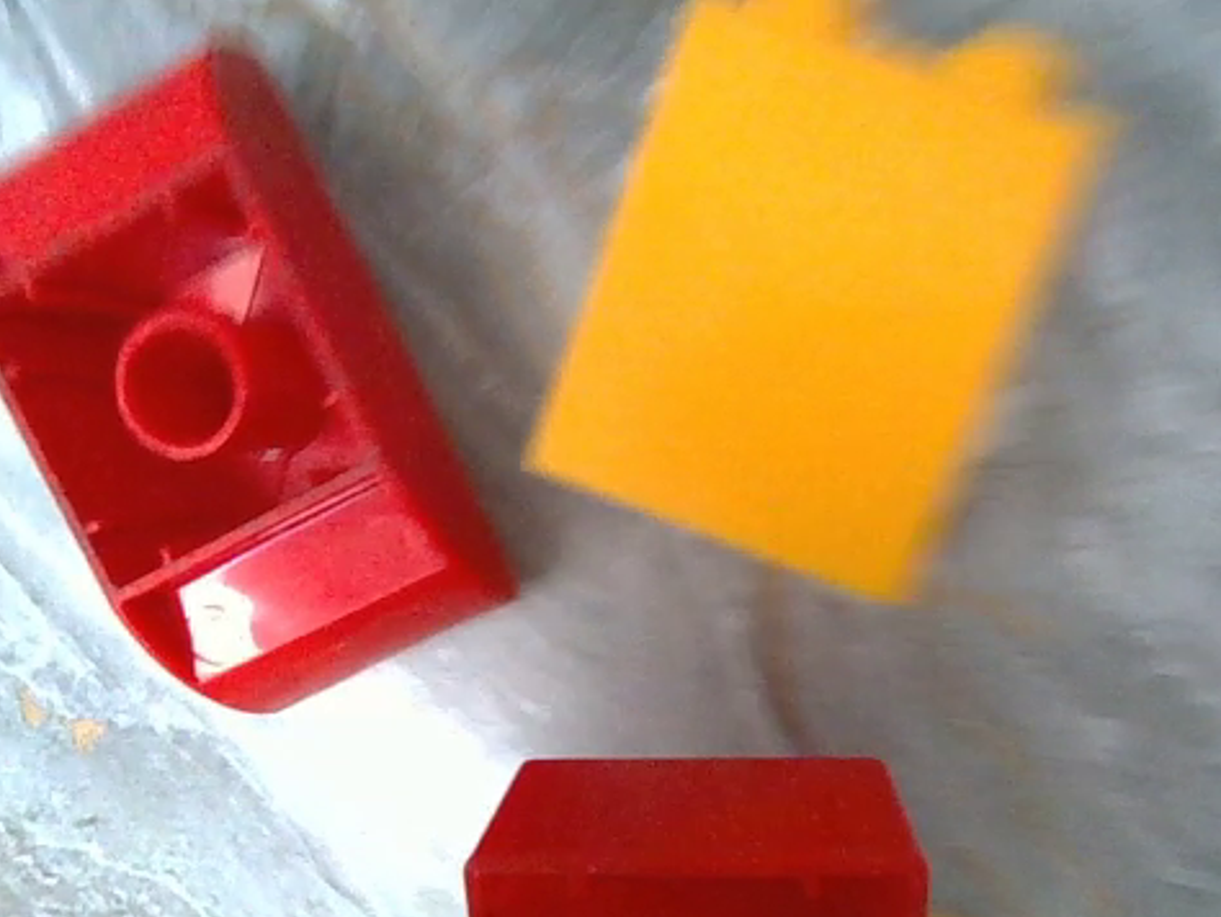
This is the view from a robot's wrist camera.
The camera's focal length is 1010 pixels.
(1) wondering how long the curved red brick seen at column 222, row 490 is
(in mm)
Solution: 58
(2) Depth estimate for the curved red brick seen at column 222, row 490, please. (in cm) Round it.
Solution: 10
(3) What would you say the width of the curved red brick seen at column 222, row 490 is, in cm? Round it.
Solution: 4
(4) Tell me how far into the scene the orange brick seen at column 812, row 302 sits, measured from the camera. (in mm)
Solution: 76
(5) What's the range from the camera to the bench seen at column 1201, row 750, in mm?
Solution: 108
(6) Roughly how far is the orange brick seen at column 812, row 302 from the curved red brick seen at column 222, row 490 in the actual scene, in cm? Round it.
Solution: 6
